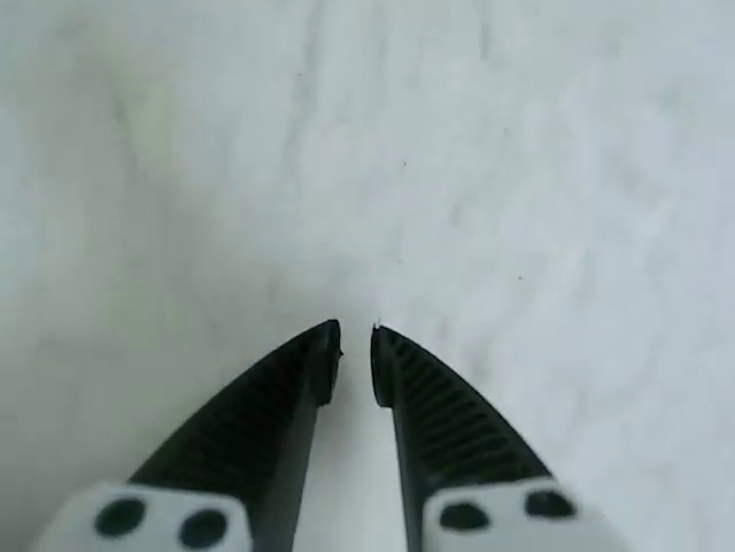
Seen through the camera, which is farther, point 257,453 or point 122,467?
point 122,467

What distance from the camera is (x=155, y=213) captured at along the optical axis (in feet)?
0.463

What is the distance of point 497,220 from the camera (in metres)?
0.145

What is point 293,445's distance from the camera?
0.316ft

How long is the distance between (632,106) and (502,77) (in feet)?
0.126

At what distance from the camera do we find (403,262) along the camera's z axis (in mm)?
142

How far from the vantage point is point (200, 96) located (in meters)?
0.146

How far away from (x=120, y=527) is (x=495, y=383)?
0.095 meters

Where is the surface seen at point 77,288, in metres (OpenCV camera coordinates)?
(-0.080, 0.003, 0.138)

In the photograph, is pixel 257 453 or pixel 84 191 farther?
pixel 84 191

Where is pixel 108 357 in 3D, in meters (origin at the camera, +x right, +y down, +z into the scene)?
(-0.071, 0.021, 0.137)

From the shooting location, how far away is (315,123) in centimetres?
14.6

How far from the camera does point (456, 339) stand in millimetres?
140

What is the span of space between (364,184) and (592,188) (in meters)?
0.064

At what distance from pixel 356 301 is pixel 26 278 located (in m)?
0.087

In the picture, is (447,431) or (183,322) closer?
(447,431)

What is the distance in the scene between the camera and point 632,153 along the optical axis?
14.9 centimetres

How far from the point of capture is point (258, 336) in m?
0.138

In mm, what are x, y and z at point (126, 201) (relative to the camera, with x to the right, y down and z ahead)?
(-68, -20, 141)

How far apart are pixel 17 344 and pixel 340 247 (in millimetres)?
88

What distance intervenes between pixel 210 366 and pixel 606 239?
0.114 m
